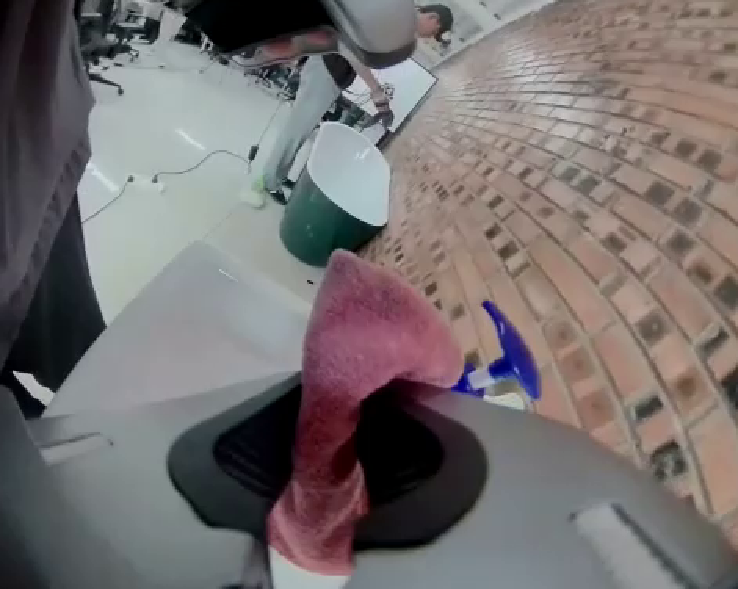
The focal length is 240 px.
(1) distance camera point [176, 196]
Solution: 986 millimetres
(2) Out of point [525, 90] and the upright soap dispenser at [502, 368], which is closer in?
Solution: the upright soap dispenser at [502, 368]
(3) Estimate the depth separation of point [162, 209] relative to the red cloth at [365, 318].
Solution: 804 millimetres
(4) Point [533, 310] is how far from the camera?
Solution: 429 millimetres
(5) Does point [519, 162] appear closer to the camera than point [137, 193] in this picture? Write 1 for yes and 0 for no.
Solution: 1
